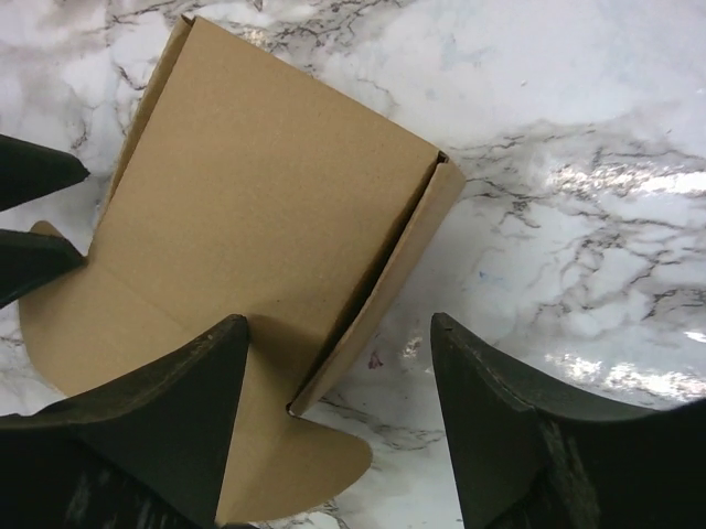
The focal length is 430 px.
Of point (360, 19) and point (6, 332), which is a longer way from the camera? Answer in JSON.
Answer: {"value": "point (6, 332)"}
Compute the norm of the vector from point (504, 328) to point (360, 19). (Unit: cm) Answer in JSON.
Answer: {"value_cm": 15.3}
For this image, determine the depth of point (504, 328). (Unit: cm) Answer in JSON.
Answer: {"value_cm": 18.5}
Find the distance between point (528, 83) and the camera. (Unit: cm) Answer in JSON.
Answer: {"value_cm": 17.4}
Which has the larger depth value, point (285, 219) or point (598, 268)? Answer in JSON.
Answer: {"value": "point (598, 268)"}
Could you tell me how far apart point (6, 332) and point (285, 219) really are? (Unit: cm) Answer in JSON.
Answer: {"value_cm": 27.1}
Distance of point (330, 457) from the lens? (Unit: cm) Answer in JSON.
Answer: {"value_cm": 17.0}
